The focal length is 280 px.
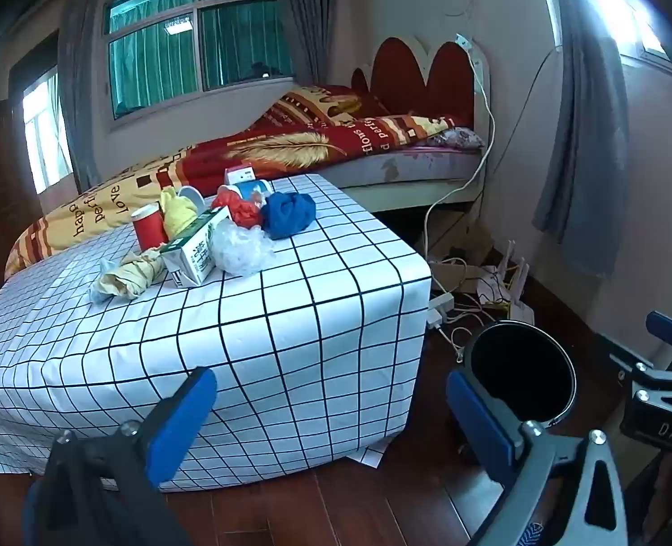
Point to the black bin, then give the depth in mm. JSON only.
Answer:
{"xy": [524, 373], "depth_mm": 476}

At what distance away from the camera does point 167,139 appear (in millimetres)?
1665

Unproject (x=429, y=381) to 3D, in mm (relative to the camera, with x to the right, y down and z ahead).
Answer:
(245, 278, 648)

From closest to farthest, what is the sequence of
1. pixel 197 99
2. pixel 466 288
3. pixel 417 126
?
pixel 417 126, pixel 466 288, pixel 197 99

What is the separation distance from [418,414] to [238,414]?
45.3cm

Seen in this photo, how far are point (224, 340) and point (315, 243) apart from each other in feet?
0.567

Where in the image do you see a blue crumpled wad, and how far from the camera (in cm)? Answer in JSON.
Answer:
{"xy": [290, 215], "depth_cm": 35.5}

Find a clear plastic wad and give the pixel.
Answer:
(238, 251)

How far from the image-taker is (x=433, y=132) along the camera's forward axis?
0.827 m

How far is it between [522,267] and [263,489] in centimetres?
98.4

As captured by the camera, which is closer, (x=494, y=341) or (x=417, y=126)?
(x=494, y=341)

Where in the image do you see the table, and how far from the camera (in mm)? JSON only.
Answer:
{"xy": [292, 344], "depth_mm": 254}

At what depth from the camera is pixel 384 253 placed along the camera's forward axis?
12.34 inches

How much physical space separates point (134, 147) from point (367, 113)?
1.764m

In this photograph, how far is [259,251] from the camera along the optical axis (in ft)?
0.942

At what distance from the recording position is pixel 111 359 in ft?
0.674

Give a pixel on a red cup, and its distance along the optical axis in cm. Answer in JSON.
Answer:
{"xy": [149, 227], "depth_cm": 35.0}

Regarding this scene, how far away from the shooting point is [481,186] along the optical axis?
1008 millimetres

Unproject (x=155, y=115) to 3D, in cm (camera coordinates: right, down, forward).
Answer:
(-138.6, -126.2, 154.1)

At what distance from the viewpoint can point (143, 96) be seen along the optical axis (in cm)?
145.9

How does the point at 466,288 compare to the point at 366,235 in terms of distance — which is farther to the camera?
the point at 466,288

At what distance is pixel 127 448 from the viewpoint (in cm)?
5.4
